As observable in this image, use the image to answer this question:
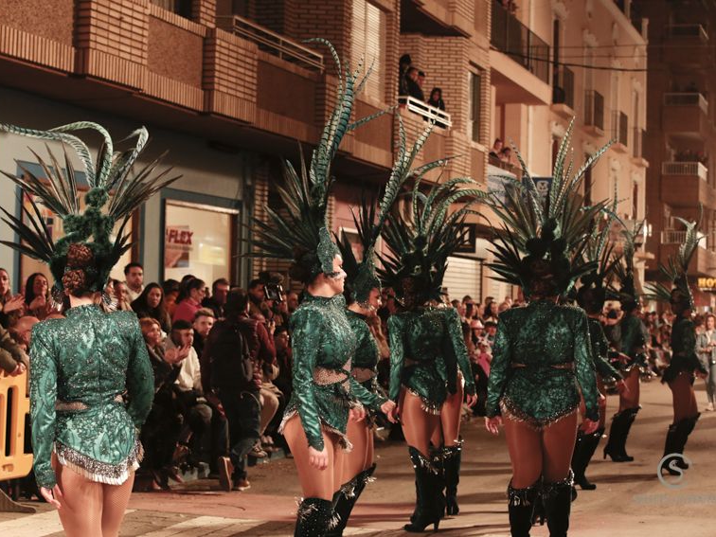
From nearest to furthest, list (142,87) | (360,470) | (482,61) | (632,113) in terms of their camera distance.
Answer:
1. (360,470)
2. (142,87)
3. (482,61)
4. (632,113)

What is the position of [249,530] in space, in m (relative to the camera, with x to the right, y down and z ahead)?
(-0.82, 1.99, 10.58)

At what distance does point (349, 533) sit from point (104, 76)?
25.0ft

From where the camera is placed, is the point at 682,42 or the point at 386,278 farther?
the point at 682,42

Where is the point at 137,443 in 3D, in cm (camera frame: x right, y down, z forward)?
(-100, 80, 632)

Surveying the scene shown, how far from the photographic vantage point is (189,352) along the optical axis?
13.6 m

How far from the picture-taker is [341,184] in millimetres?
25639

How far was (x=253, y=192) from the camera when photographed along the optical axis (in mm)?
22472

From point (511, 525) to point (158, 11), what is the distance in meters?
10.7

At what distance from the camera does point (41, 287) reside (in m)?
13.2

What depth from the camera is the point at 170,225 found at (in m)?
20.3

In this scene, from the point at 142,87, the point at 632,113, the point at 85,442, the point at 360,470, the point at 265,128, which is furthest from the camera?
the point at 632,113

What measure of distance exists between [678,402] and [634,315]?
124 centimetres

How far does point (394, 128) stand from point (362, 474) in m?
17.2

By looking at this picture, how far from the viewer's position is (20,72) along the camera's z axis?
50.2ft

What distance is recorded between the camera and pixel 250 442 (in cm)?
1324

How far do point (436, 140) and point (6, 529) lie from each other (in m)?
18.7

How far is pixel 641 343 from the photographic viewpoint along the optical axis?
15.3 meters

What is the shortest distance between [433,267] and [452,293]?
21.0 meters

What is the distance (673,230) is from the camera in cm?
5895

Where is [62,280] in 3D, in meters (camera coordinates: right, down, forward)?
(-1.34, 0.06, 6.29)

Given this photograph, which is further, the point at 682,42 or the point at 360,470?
the point at 682,42
